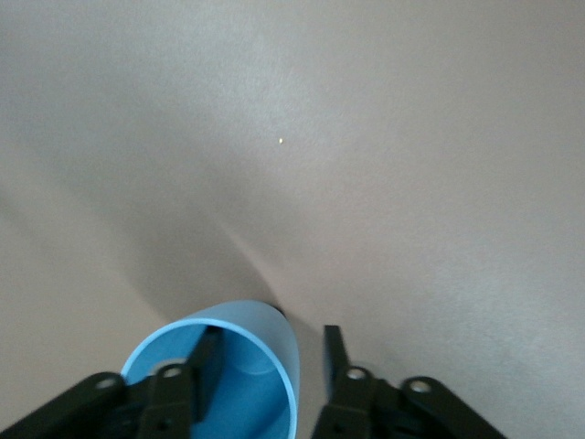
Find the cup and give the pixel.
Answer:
(224, 385)

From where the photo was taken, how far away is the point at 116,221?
10.17 inches

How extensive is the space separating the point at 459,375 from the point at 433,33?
222 millimetres

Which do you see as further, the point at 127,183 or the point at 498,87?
the point at 127,183

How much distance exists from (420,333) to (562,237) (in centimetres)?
10.7

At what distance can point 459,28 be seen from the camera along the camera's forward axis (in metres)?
0.220

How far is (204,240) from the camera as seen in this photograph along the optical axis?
0.821 ft

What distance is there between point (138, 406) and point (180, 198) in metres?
0.165

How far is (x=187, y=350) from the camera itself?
0.182 m

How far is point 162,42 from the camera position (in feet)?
0.806

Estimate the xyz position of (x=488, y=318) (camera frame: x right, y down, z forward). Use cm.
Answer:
(12.6, 6.2, 22.9)

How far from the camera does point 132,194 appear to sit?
0.255 m

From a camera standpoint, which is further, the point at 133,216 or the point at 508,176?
the point at 133,216

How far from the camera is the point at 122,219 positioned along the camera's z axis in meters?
0.258

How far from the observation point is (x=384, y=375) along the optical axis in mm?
240

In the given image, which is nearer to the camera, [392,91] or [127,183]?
[392,91]

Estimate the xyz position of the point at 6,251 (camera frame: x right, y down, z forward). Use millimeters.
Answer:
(-223, 21, 272)

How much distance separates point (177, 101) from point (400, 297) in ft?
0.667
